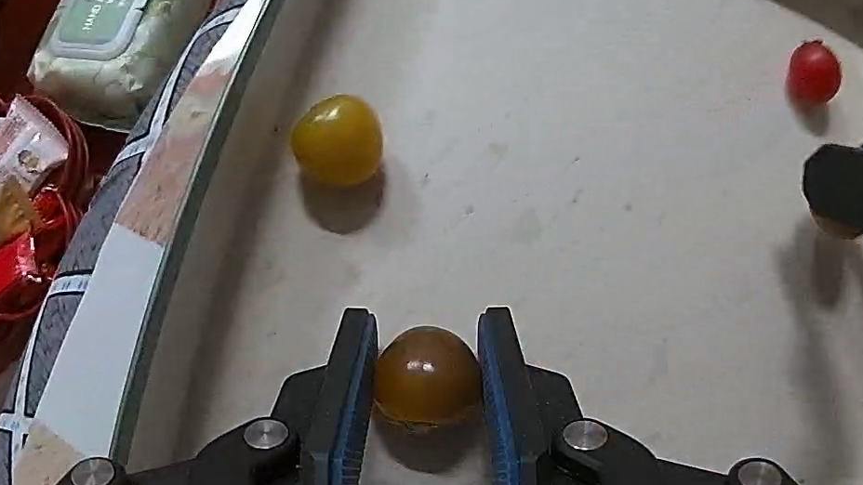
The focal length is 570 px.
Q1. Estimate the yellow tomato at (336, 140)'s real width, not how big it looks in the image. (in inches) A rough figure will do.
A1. Just about 1 in.

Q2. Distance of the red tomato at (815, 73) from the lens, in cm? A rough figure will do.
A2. 15 cm, roughly.

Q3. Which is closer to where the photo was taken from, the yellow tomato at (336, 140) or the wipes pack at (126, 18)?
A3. The yellow tomato is nearer.

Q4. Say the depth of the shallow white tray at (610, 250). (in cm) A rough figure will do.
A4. I'd say 14 cm.

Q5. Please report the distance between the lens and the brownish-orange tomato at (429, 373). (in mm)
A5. Close to 110 mm.

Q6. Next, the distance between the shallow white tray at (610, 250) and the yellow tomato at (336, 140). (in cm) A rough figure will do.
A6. Best guess: 7 cm.

